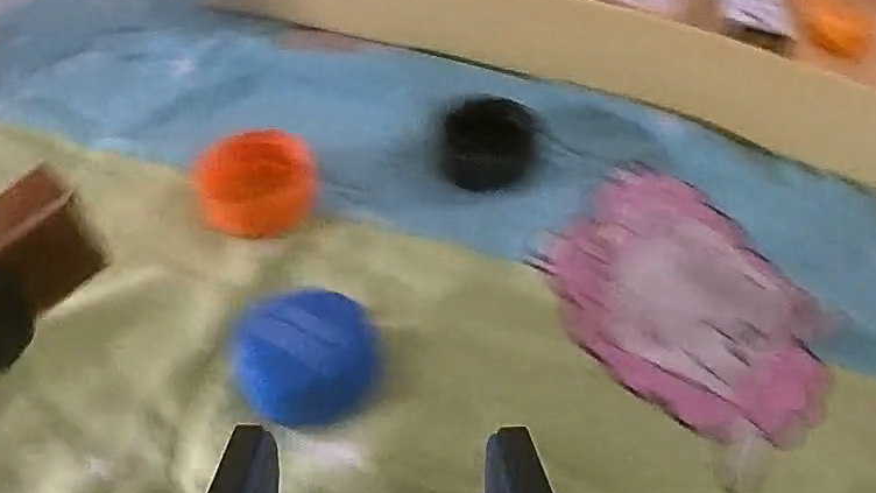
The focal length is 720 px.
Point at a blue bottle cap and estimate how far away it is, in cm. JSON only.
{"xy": [304, 357], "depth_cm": 14.4}
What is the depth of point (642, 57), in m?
0.201
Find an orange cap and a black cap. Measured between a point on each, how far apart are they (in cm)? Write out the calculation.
Orange cap: at (255, 182), depth ≈ 19.4 cm
Black cap: at (488, 141), depth ≈ 19.3 cm
Gap across the image ≈ 6.5 cm
Depth gap = 19.4 − 19.3 = 0.1 cm
Total distance = √(gap across the image² + depth gap²) = √(6.5² + 0.1²) = 6.5 cm
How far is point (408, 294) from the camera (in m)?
0.169
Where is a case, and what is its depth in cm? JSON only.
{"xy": [46, 238], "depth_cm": 11.7}
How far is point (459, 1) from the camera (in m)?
0.217
